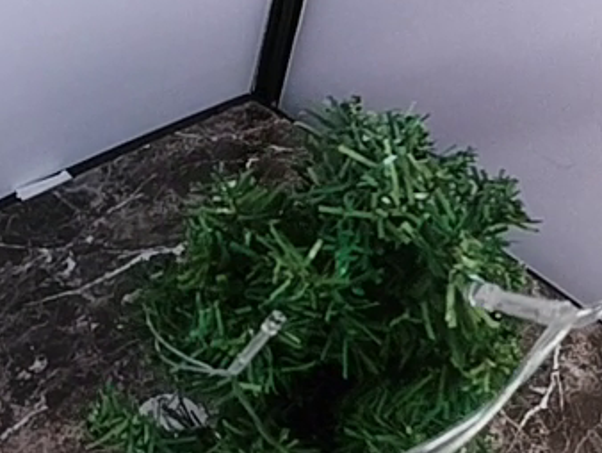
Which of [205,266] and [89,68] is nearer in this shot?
[205,266]

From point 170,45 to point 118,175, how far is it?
0.167 metres

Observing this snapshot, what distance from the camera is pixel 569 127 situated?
25.01 inches

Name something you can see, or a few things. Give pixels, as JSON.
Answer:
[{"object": "clear light string", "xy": [524, 307]}]

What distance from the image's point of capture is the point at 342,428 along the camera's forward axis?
0.668 ft

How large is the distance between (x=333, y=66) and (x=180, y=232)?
35.3cm

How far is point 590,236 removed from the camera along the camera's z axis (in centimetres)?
66.6

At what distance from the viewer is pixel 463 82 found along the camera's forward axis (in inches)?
27.30

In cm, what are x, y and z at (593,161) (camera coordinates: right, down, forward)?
(32.8, -7.5, 63.1)

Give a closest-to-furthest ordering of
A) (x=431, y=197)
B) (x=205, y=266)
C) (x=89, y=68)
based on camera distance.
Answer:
(x=431, y=197) → (x=205, y=266) → (x=89, y=68)

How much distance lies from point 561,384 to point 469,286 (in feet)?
1.404

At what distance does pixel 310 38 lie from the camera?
79.7 cm

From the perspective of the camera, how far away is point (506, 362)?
0.624 ft

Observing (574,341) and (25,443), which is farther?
(574,341)

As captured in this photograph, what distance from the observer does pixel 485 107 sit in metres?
0.690

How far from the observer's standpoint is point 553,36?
1.979 ft

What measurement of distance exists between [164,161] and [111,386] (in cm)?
29.2

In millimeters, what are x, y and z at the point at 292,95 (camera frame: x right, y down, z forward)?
(-10, -185, 857)
